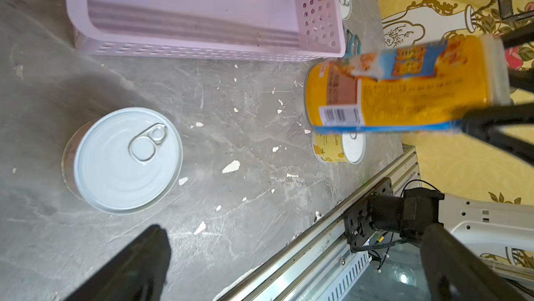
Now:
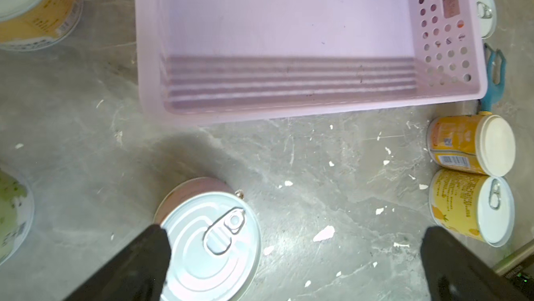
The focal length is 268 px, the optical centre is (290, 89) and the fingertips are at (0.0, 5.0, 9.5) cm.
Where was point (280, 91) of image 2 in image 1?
[191, 36]
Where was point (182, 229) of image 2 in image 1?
[107, 139]
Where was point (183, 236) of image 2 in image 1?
[108, 145]
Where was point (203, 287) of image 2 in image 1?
[130, 188]
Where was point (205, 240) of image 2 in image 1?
[131, 148]
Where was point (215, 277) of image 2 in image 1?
[141, 180]
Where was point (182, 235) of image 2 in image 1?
[108, 144]
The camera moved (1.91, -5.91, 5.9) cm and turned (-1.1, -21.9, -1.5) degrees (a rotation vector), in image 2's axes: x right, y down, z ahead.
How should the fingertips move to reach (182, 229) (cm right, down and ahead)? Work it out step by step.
In image 1: (107, 139)
Lens distortion: small
With the camera's turn undone = (107, 139) rotated by (1.1, 21.9, 1.5) degrees = (230, 124)
Parallax in y = 124 - 229 = -105 px
Pixels from centre = 124 - 89 = 35 px
Depth = (focal length × move down - pixels from centre × move ahead) / parallax = (268 × (-5.91) - 35 × 5.9) / (-105) = (-1583.88 - 206.5) / (-105) = -1790.38 / (-105) = 17.1 cm
Right of the camera ≈ -6.9 cm
Down from the camera ≈ 8.4 cm
Offset = (right, down, depth) - fingertips = (-6.9, 8.4, 17.1) - (0.0, 5.0, 9.5) = (-6.9, 3.4, 7.6) cm
Between the fingers? no
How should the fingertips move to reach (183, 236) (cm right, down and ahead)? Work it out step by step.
In image 1: (108, 145)
Lens distortion: small
With the camera's turn undone = (108, 145) rotated by (1.1, 21.9, 1.5) degrees = (231, 129)
Parallax in y = 129 - 236 = -107 px
Pixels from centre = 129 - 89 = 40 px
Depth = (focal length × move down - pixels from centre × move ahead) / parallax = (268 × (-5.91) - 40 × 5.9) / (-107) = (-1583.88 - 236) / (-107) = -1819.88 / (-107) = 17.0 cm
Right of the camera ≈ -6.8 cm
Down from the camera ≈ 8.8 cm
Offset = (right, down, depth) - fingertips = (-6.8, 8.8, 17.0) - (0.0, 5.0, 9.5) = (-6.8, 3.8, 7.5) cm
Between the fingers? no
